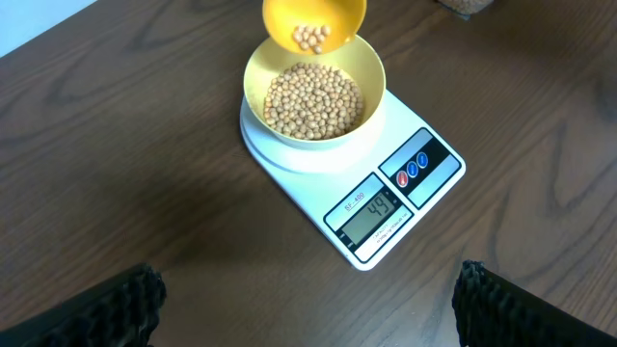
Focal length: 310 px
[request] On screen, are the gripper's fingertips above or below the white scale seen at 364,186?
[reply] below
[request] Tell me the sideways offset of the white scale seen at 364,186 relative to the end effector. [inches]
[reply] 2.0 inches right
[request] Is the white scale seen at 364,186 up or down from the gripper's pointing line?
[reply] down
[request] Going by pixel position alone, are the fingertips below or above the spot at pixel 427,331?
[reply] above
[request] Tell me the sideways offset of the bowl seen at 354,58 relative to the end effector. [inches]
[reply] 1.6 inches right
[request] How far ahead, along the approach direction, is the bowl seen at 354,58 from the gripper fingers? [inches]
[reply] 9.5 inches
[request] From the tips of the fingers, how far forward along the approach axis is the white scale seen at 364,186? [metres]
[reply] 0.187 metres
